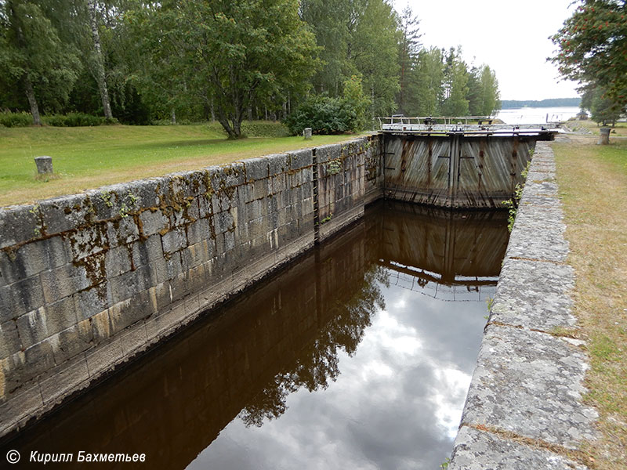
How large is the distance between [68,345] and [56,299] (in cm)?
67

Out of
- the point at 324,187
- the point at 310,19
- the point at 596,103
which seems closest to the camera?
the point at 324,187

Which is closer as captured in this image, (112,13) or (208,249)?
(208,249)

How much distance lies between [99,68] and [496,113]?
63557 millimetres

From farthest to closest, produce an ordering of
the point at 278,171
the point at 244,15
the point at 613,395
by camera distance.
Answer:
the point at 244,15
the point at 278,171
the point at 613,395

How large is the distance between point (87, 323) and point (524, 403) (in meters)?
5.66

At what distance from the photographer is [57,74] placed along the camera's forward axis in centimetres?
1947

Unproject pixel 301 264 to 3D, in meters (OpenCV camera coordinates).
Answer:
(-0.34, 0.82, 11.20)

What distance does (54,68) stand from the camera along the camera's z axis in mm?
20000

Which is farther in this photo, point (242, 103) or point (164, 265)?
point (242, 103)

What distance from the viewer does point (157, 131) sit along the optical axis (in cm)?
2402

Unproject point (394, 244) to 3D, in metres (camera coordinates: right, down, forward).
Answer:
(2.74, 0.33, 13.50)

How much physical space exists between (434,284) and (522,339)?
851cm

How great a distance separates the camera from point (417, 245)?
44.2 ft

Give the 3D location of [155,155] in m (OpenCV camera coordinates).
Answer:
(-4.77, -2.40, 12.05)

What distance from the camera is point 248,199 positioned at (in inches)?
359

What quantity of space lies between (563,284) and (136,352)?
241 inches

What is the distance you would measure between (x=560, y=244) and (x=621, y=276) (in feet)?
2.50

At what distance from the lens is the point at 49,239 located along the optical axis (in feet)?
16.9

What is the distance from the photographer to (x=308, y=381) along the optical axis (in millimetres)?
6684

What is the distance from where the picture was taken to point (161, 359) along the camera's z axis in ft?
22.2

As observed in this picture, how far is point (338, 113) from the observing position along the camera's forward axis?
63.8 feet

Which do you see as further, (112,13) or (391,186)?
(112,13)
